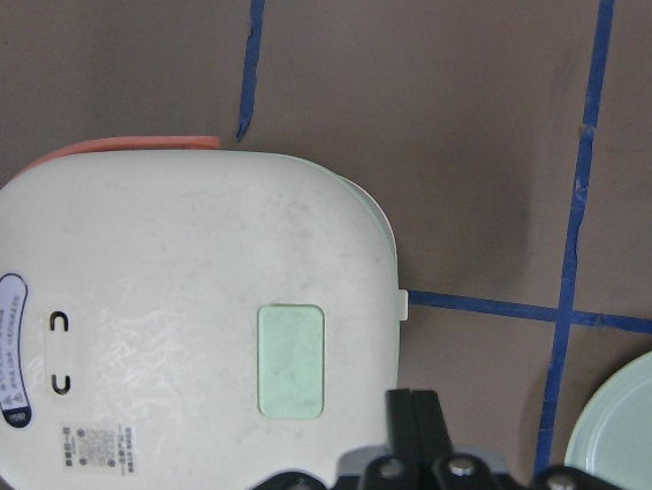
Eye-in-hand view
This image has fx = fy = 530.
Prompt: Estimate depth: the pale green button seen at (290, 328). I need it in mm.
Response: 203 millimeters.

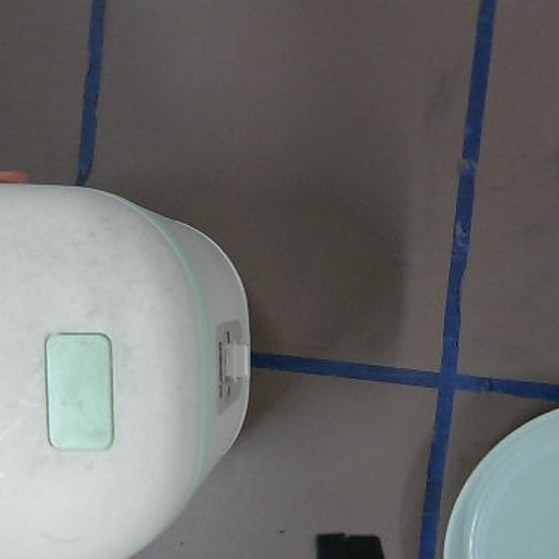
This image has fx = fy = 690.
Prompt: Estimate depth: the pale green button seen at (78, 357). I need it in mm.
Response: 261 millimeters.

